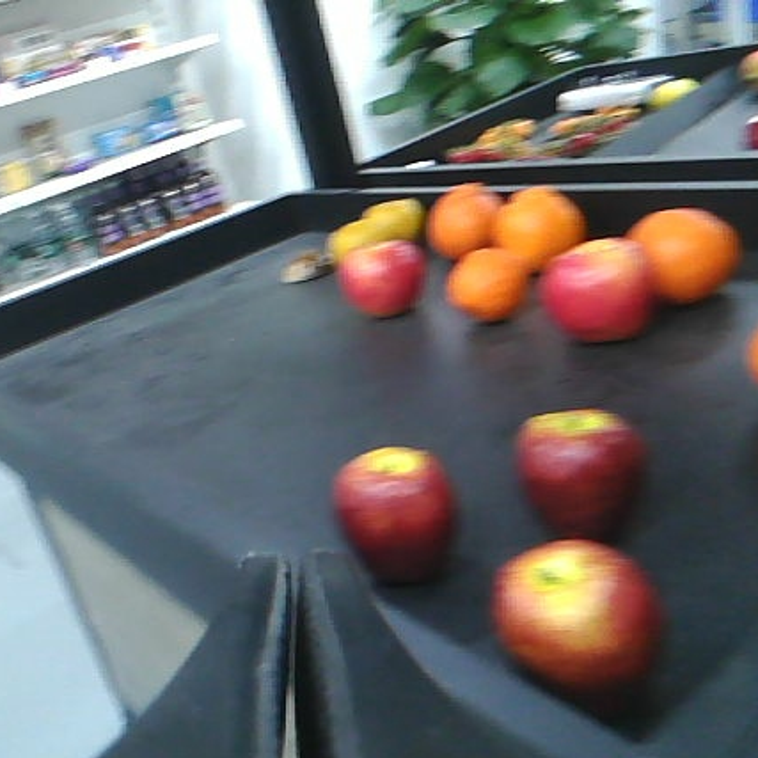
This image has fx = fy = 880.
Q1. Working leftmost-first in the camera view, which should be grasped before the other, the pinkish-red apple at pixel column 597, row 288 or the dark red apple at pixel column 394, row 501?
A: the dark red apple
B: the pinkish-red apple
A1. A

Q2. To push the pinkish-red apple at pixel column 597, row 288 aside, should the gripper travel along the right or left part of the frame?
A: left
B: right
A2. B

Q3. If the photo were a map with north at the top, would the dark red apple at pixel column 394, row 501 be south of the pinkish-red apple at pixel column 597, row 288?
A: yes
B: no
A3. A

